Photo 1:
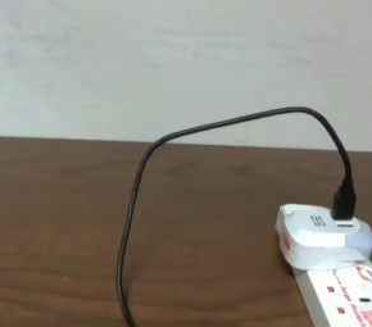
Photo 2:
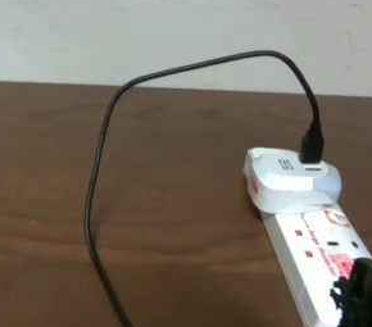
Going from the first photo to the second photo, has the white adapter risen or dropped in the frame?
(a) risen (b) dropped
a

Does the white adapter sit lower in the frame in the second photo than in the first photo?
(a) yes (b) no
b

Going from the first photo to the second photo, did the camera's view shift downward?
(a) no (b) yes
b

